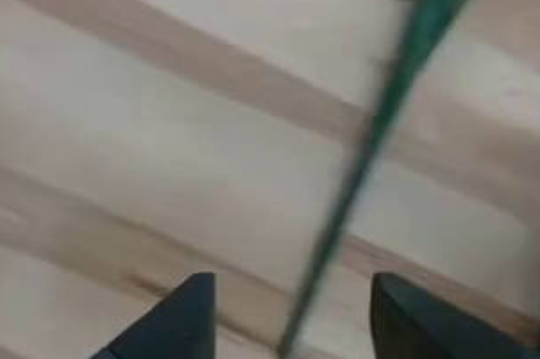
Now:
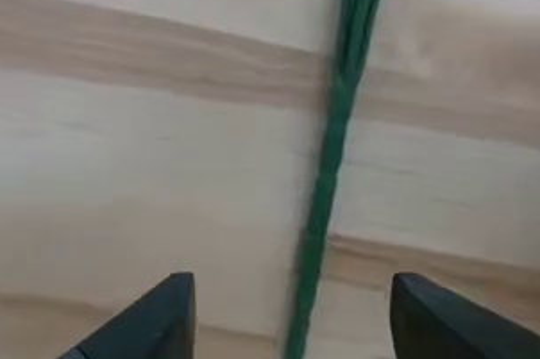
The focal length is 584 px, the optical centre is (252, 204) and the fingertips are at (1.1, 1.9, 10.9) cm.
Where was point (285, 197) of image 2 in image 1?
[318, 199]
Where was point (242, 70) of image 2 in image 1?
[314, 110]
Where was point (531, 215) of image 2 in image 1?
[488, 254]
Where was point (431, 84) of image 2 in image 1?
[438, 149]
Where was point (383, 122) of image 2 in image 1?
[401, 166]
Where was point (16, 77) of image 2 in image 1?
[171, 81]
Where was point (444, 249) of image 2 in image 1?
[422, 262]
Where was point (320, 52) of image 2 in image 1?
[366, 110]
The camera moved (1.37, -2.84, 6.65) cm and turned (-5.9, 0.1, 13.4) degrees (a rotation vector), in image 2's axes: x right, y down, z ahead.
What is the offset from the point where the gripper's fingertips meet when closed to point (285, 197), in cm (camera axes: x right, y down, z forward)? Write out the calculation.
Match in image 1: (318, 199)
Lens distortion: small
With the camera's turn undone = (318, 199) rotated by (5.9, -0.1, -13.4) degrees = (307, 124)
Disparity in y = 124 − 197 = -73 px
Pixels from centre = 124 − 204 = -80 px
Depth = (focal length × move down − pixels from centre × move ahead) ÷ disparity = (584 × (-2.84) − (-80) × 6.65) ÷ (-73) = (-1658.56 − (-532)) ÷ (-73) = -1126.56 ÷ (-73) = 15.4 cm
Right of the camera = (x − centre x) × depth ÷ focal length = (285 − 252) × 15.4 ÷ 584 = 0.9 cm
Down from the camera = (y − centre y) × depth ÷ focal length = (197 − 204) × 15.4 ÷ 584 = -0.2 cm
From the fingertips = (right, down, depth) − fingertips = (0.9, -0.2, 15.4) − (1.1, 1.9, 10.9) = (-0.2, -2.1, 4.5) cm
If I closed now, would that point be between the fingertips? no
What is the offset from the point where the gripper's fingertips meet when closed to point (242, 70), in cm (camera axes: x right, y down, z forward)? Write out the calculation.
Match in image 1: (314, 110)
Lens distortion: small
With the camera's turn undone = (314, 110) rotated by (5.9, -0.1, -13.4) degrees = (283, 35)
Disparity in x = 283 − 242 = 41 px
Pixels from centre = 283 − 252 = 31 px
Depth = (focal length × move right − pixels from centre × move ahead) ÷ disparity = (584 × 1.37 − 31 × 6.65) ÷ 41 = (800.08 − 206.15) ÷ 41 = 593.93 ÷ 41 = 14.5 cm
Right of the camera = (x − centre x) × depth ÷ focal length = (242 − 252) × 14.5 ÷ 584 = -0.2 cm
Down from the camera = (y − centre y) × depth ÷ focal length = (70 − 204) × 14.5 ÷ 584 = -3.3 cm
From the fingertips = (right, down, depth) − fingertips = (-0.2, -3.3, 14.5) − (1.1, 1.9, 10.9) = (-1.3, -5.2, 3.6) cm
If I closed now, would that point be between the fingertips? no
